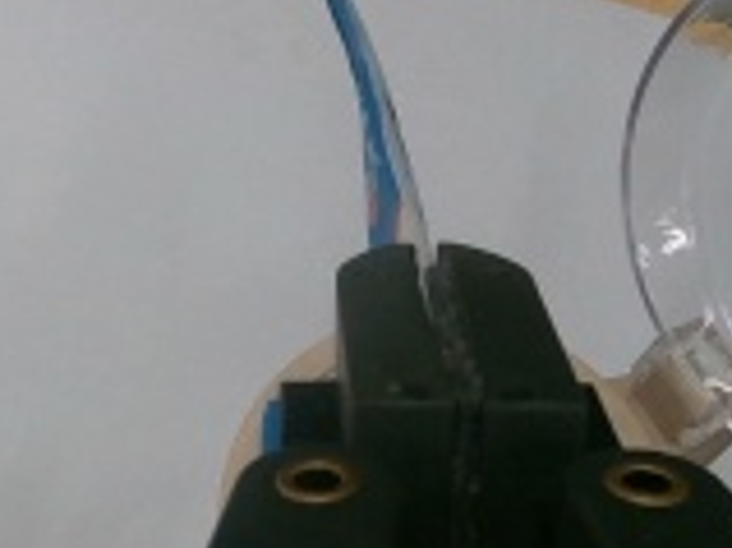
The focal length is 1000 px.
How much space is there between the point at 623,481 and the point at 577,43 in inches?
11.52

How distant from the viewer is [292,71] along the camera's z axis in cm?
33.9

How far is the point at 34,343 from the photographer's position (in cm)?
28.4

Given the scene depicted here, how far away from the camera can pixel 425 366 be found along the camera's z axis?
0.310 ft

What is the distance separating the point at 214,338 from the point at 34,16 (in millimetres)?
138

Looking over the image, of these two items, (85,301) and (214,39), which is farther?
(214,39)

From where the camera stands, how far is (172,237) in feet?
0.998

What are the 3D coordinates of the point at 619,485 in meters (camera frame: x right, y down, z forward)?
(0.020, 0.017, 0.080)

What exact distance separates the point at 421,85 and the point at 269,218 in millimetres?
72

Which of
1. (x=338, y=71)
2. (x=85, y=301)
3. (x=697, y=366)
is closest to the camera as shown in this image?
(x=697, y=366)

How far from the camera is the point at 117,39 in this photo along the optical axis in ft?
1.122

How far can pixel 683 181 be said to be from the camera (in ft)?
0.525

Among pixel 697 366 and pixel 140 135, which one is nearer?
pixel 697 366

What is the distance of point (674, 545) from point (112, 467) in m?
0.218

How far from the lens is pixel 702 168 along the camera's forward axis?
0.159 metres

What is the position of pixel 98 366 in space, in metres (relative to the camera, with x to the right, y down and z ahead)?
(-0.076, 0.026, 0.281)

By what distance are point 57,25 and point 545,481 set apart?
30.0 centimetres

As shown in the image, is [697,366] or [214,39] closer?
[697,366]

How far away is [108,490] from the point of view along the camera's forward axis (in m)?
0.263

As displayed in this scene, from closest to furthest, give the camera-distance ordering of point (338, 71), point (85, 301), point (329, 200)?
point (85, 301), point (329, 200), point (338, 71)

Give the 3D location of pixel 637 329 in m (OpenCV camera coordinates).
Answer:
(0.081, 0.017, 0.298)

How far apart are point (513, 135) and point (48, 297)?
15.5 centimetres

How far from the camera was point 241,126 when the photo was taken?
12.86 inches
